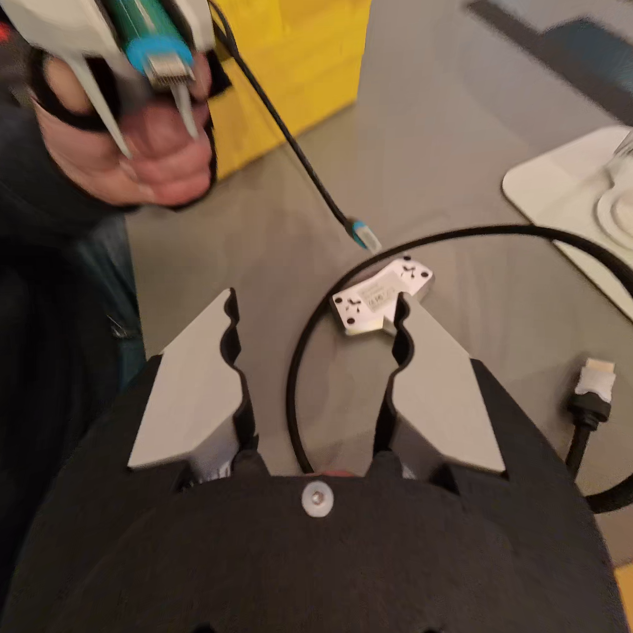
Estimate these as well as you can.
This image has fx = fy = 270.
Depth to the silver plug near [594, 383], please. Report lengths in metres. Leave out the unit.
0.200
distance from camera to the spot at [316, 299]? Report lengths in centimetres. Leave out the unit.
26.4
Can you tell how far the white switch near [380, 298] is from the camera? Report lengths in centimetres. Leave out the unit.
23.6
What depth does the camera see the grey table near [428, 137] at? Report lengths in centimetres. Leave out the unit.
32.7
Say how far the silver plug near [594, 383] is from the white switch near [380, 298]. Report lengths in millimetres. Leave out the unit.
171
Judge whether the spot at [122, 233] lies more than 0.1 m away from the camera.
Yep
